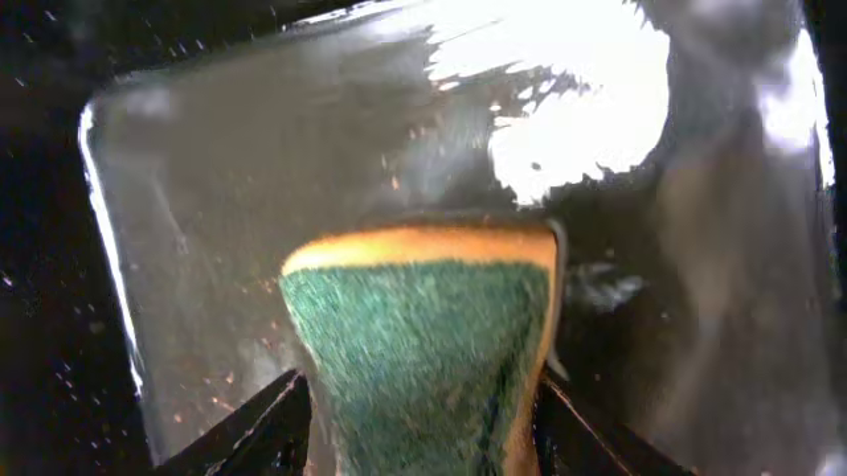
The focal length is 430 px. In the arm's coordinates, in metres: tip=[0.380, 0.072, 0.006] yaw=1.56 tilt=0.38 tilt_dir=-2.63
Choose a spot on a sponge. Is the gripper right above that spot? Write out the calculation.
Sponge: at (421, 306)
Spot straight below the gripper: (418, 393)
Error right in the image ≈ 0.003 m
Error up in the image ≈ 0.023 m
Image right, in the arm's axes = (cos(yaw), sin(yaw)) = (cos(1.56), sin(1.56)) = (0.011, 1.000)
Image up, in the arm's axes = (-sin(yaw), cos(yaw)) = (-1.000, 0.011)
Move = error right × image right + error up × image up = 0.003 × (0.011, 1.000) + 0.023 × (-1.000, 0.011) = (-0.023, 0.003) m
Goal = tip + move = (0.380, 0.072) + (-0.023, 0.003) = (0.357, 0.075) m
Distance to move = √((-0.023)² + 0.003²) = 0.023 m
Lined up (within 0.02 m)? 0.023 ≥ 0.02, so no
